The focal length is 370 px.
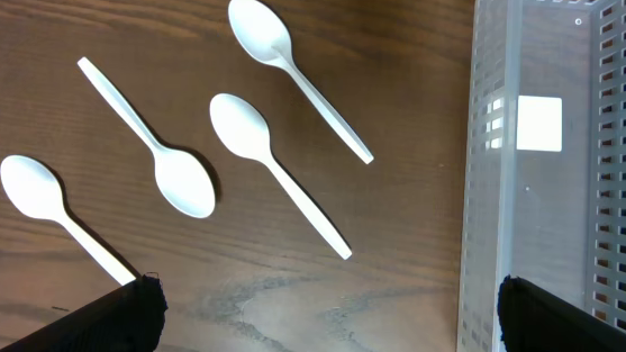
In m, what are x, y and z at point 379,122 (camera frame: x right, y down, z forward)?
(0.055, -0.044, 0.298)

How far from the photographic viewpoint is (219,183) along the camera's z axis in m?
0.297

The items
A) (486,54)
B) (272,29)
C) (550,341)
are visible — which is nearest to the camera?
(550,341)

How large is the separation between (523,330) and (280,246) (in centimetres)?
22.7

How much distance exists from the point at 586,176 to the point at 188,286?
0.338 metres

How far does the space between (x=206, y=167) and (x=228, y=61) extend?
88 mm

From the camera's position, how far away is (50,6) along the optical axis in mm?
303

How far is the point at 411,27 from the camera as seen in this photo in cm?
30.0

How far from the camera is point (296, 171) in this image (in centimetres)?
29.7

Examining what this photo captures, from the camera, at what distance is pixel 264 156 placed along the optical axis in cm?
29.7

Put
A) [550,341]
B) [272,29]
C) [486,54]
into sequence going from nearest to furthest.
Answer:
1. [550,341]
2. [486,54]
3. [272,29]

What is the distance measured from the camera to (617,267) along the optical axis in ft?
0.854

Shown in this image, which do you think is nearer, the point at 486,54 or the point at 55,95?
the point at 486,54

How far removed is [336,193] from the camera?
29.6cm

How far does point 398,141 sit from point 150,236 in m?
0.214

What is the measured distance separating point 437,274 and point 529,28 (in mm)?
221

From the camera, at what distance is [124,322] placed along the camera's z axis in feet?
0.266

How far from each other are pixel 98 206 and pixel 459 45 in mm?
324

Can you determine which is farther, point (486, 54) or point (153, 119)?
point (153, 119)

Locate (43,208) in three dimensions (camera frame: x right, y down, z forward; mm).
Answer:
(-215, 26, 298)

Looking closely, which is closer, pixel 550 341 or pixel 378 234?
pixel 550 341

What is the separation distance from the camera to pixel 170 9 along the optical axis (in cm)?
30.2

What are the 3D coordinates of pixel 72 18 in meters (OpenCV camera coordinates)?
(-0.198, -0.130, 0.303)
